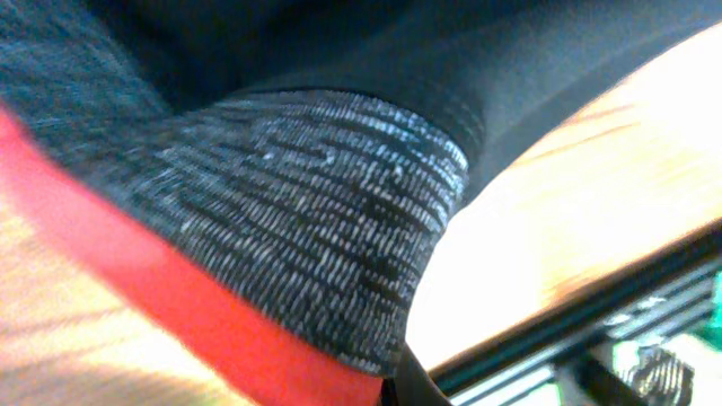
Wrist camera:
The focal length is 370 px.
point (430, 306) distance from viewpoint (mm): 217
point (624, 219) z distance from camera (mm): 240
d(point (624, 219), point (430, 306)) (mm): 144
